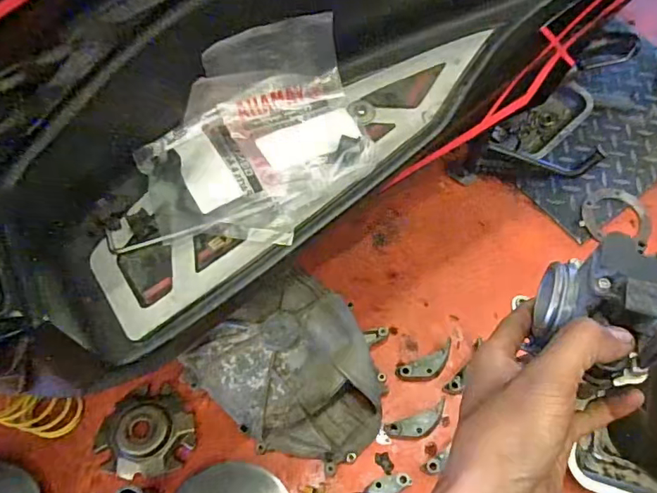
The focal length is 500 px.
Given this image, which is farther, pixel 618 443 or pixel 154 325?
pixel 618 443

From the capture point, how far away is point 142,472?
62.0 centimetres

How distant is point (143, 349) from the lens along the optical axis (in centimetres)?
35.7

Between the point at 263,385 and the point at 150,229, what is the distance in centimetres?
29.0

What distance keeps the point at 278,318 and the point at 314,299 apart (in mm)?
57

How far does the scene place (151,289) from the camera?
371 millimetres

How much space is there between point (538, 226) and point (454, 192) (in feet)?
0.494

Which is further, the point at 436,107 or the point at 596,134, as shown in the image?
the point at 596,134

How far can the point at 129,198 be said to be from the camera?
401 mm

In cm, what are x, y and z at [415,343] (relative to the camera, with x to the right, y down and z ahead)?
(12.9, 14.3, 71.1)

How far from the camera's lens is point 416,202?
2.682 feet

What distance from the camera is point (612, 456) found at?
60.7 cm

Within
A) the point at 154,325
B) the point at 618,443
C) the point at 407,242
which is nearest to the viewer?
the point at 154,325

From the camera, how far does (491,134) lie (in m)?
0.823

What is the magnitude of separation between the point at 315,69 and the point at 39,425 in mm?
562

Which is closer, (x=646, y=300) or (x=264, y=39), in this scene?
(x=646, y=300)

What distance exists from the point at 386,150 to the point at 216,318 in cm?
33.0

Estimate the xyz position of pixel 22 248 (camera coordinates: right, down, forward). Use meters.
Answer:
(-0.186, 0.003, 0.328)

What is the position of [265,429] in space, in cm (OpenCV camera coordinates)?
(-7.7, 23.0, 61.6)

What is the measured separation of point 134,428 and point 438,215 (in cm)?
54.3

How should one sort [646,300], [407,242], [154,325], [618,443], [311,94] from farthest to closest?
1. [407,242]
2. [618,443]
3. [311,94]
4. [154,325]
5. [646,300]

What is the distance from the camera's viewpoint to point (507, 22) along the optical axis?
45.1 centimetres

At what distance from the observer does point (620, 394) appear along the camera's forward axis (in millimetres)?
256
